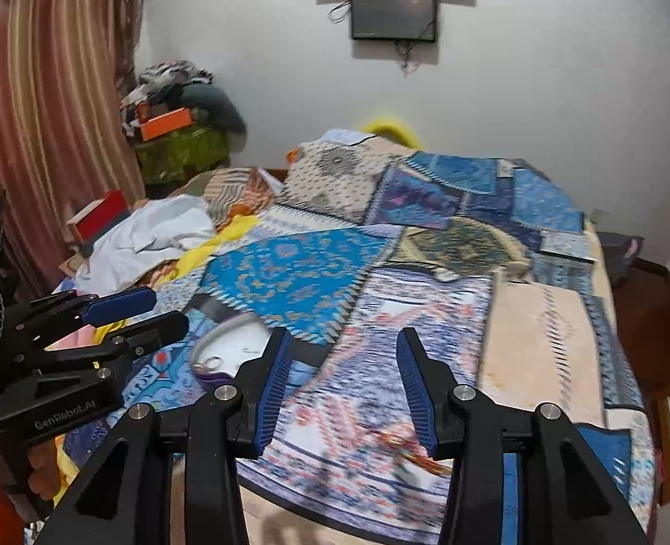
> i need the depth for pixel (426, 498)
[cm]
15.7 centimetres
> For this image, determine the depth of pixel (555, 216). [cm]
56.0 centimetres
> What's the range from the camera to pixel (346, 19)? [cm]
105.0 centimetres
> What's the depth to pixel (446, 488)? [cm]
16.4 centimetres
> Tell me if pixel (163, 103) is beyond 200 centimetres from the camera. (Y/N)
N
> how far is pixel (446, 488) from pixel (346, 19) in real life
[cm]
163.3 centimetres
